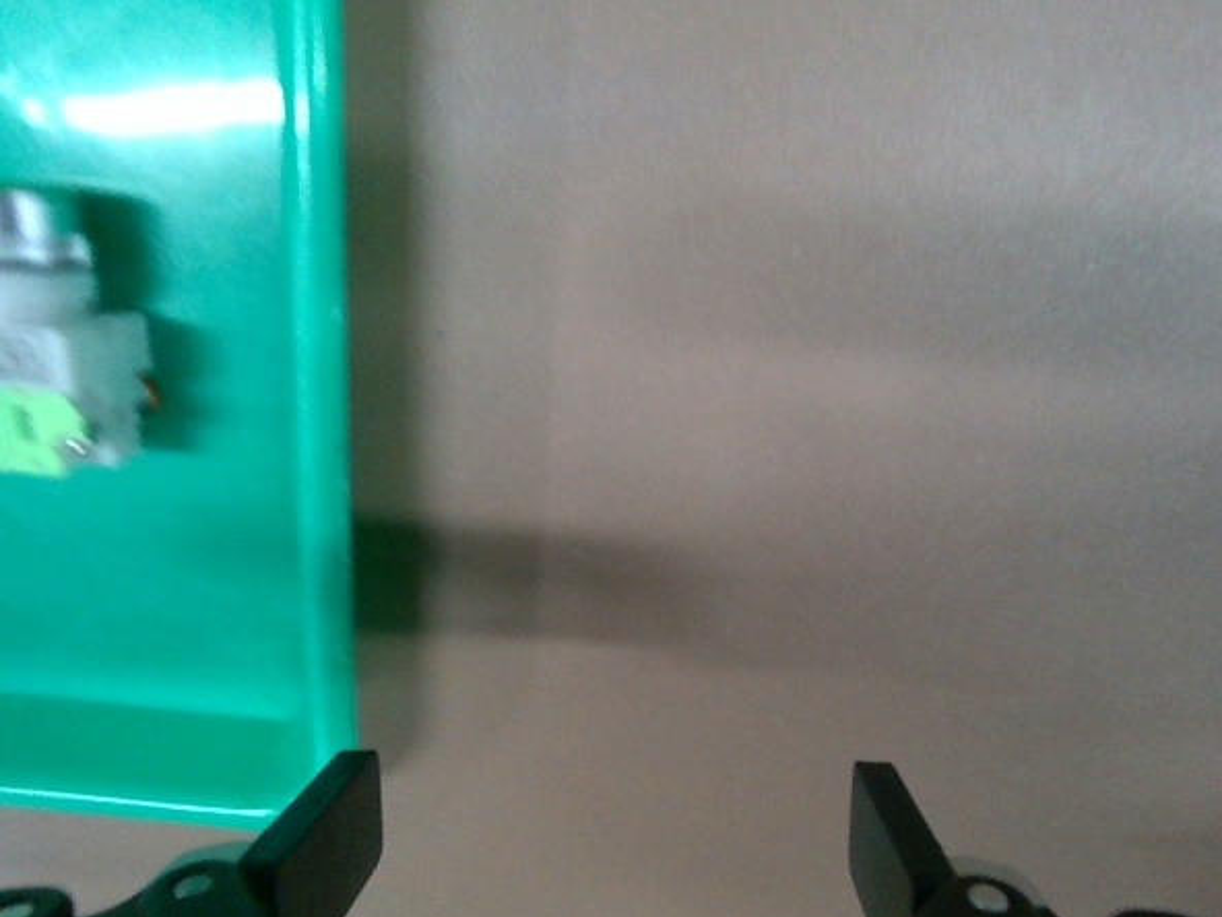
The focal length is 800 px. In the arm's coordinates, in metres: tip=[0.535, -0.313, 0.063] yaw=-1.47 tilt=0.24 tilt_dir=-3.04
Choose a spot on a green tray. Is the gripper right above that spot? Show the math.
Green tray: at (176, 624)
Spot straight below the gripper: (631, 640)
Gap right in the picture: about -0.130 m
Gap up in the picture: about 0.007 m
Picture right, in the arm's axes = (cos(yaw), sin(yaw)) = (cos(-1.47), sin(-1.47)) = (0.101, -0.995)
Picture up, in the arm's axes = (-sin(yaw), cos(yaw)) = (0.995, 0.101)
Move = gap right * picture right + gap up * picture up = -0.130 * (0.101, -0.995) + 0.007 * (0.995, 0.101) = (-0.006, 0.130) m
Goal = tip + move = (0.535, -0.313) + (-0.006, 0.130) = (0.529, -0.183) m
Distance to move = sqrt((-0.006)^2 + 0.130^2) = 0.130 m
Lined up (within 0.02 m)? 0.130 >= 0.02, so no
